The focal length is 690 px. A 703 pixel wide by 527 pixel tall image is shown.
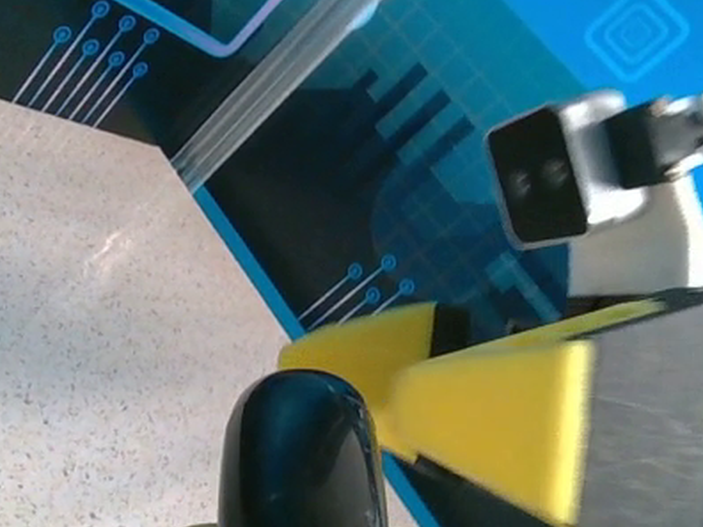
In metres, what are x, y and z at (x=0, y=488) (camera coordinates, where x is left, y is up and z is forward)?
(0.195, -0.125, 0.361)

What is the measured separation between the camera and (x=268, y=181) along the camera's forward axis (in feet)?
2.92

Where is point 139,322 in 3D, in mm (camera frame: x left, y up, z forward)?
(181, -50, 577)

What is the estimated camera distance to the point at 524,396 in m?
0.13

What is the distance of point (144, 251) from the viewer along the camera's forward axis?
0.67 m

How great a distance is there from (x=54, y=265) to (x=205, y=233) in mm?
275

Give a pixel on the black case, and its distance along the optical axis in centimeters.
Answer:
(300, 513), 7.2 centimeters

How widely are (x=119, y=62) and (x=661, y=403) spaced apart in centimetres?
69.2

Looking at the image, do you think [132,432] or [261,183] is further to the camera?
[261,183]

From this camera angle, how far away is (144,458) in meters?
0.47

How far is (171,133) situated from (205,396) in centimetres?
41.1

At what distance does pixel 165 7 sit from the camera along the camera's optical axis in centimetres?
69.9

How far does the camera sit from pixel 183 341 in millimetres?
610

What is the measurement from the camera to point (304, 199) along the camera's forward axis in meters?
0.87

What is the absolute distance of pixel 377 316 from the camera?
0.812ft

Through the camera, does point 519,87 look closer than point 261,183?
Yes

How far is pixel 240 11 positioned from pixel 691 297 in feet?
2.31

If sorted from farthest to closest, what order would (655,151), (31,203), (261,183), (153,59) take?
(261,183) → (153,59) → (31,203) → (655,151)
